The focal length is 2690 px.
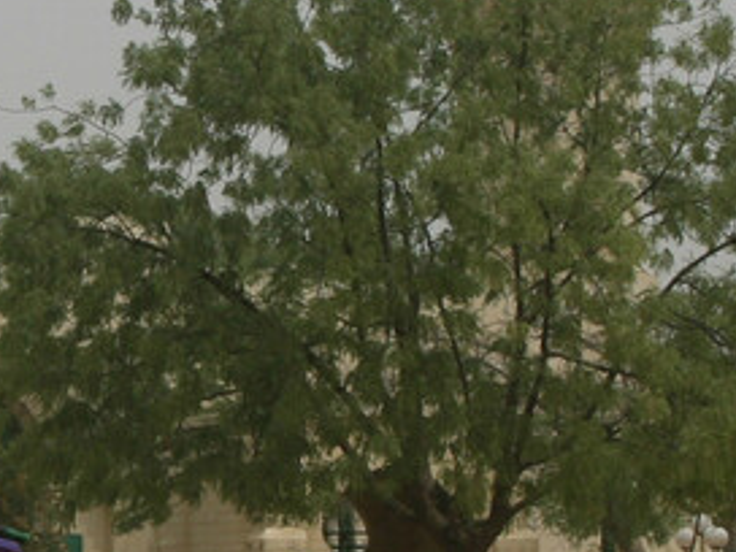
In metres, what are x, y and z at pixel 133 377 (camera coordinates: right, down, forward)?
(-2.44, 1.06, 27.96)

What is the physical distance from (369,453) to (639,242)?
3379mm

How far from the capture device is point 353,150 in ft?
85.4

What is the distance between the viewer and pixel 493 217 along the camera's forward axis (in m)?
26.2

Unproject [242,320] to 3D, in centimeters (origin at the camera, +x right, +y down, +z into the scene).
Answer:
(-127, 45, 2723)

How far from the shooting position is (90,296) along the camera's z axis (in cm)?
2771

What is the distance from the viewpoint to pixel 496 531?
28258mm

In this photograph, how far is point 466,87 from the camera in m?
27.5

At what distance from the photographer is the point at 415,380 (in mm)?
26566

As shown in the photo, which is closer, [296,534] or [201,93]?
[201,93]

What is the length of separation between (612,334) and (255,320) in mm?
3620

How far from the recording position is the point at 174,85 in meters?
27.7

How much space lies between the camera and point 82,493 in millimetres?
28092

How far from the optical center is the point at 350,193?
85.8 ft

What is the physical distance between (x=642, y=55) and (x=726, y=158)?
1.37 meters

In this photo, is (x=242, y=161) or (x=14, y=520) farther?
(x=14, y=520)

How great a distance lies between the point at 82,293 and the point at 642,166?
5.96m

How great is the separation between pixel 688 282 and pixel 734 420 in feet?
8.02

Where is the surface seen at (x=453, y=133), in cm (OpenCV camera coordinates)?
(84, -140, 2656)

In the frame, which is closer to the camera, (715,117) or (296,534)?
(715,117)

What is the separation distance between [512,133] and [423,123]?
4.38ft
